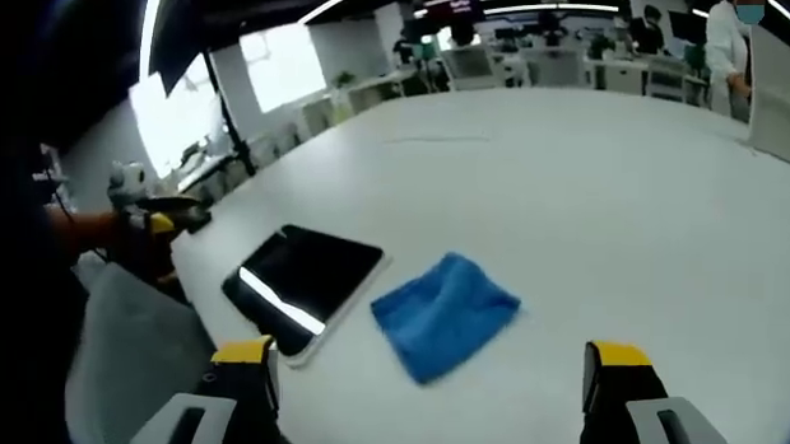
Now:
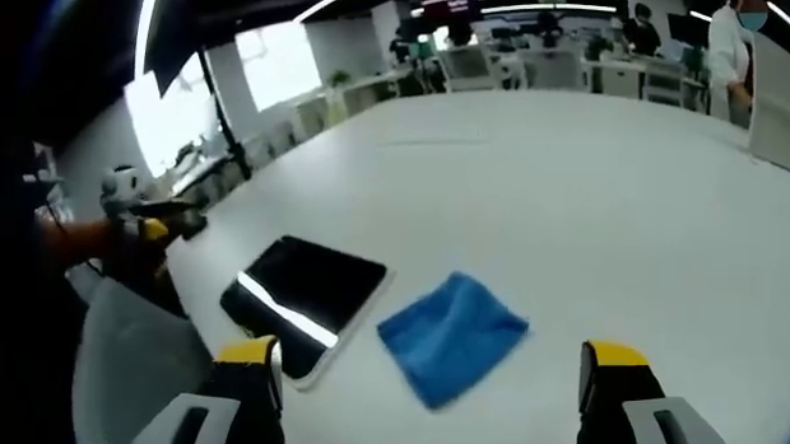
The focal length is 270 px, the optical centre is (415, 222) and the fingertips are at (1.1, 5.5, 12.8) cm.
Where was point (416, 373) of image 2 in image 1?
[406, 349]
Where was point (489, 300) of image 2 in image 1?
[483, 280]
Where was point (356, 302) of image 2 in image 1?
[351, 285]
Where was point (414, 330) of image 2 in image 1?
[406, 308]
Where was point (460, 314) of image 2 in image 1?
[452, 294]
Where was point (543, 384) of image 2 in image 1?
[538, 366]
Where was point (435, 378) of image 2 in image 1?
[425, 354]
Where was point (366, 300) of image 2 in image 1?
[361, 283]
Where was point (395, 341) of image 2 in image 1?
[387, 318]
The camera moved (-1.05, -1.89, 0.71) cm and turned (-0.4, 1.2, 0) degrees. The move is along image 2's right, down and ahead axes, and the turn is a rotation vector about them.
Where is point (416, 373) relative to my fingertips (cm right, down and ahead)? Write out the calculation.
Same point in image 1: (406, 349)
Lens distortion: too large to triangulate
Estimated depth ≈ 17.3 cm
Right of the camera ≈ 0.1 cm
Down from the camera ≈ 11.0 cm
Offset = (right, down, depth) − fingertips = (0.1, 11.0, 17.3) − (1.1, 5.5, 12.8) = (-1.0, 5.5, 4.5) cm
If I closed now, would that point be between the fingertips? no
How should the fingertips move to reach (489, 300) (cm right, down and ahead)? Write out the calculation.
Same point in image 1: (483, 280)
Lens distortion: too large to triangulate
Estimated depth ≈ 21.2 cm
Right of the camera ≈ 6.2 cm
Down from the camera ≈ 6.6 cm
Offset = (right, down, depth) − fingertips = (6.2, 6.6, 21.2) − (1.1, 5.5, 12.8) = (5.1, 1.1, 8.4) cm
If I closed now, would that point be between the fingertips? no
